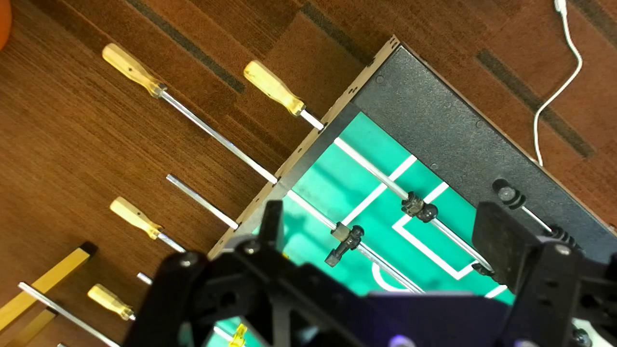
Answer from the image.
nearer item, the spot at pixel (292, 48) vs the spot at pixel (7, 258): The spot at pixel (292, 48).
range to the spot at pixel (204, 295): 0.11 meters.
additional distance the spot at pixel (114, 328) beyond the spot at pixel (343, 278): 1.42 meters.
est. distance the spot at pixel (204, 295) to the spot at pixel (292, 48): 1.41 meters.
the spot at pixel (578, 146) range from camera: 1.38 meters.
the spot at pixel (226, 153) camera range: 1.66 meters.
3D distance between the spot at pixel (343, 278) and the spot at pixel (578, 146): 1.14 meters.
